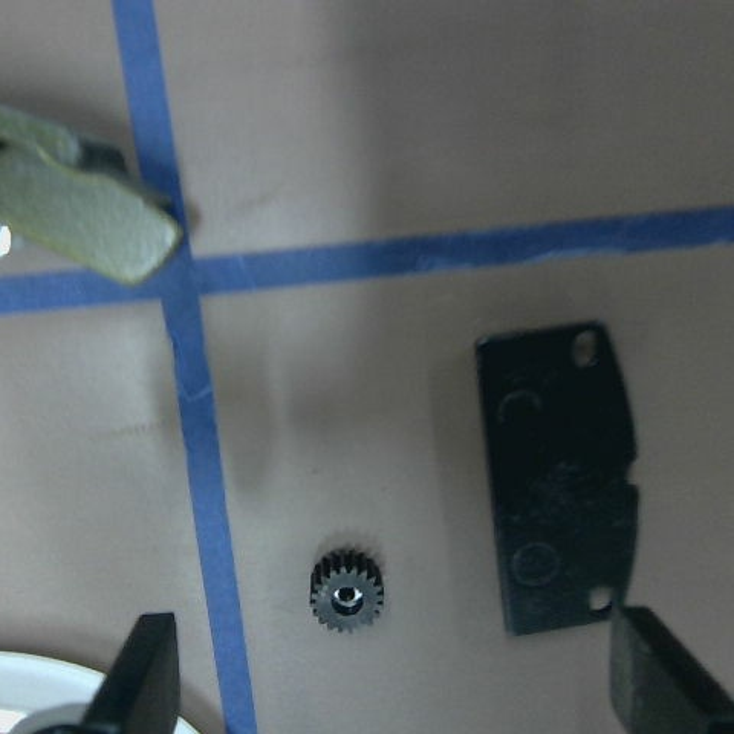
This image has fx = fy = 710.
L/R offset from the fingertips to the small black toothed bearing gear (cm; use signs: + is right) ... -1
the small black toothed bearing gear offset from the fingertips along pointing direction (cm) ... 4
